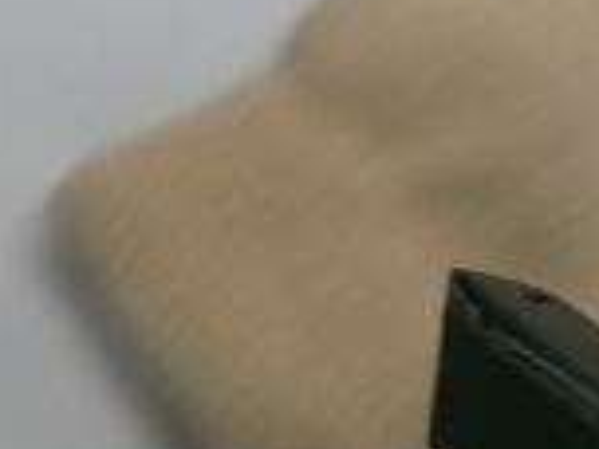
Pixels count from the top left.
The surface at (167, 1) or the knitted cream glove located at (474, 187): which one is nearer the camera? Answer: The knitted cream glove located at (474, 187), by the look of it.
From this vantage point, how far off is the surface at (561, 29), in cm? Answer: Approximately 16.9 centimetres.
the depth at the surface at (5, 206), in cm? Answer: The depth is 16.2 centimetres.
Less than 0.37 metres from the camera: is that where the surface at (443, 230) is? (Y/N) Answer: Y
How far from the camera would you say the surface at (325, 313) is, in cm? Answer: Estimated at 13.9 centimetres.
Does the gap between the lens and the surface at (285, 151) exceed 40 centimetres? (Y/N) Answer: N
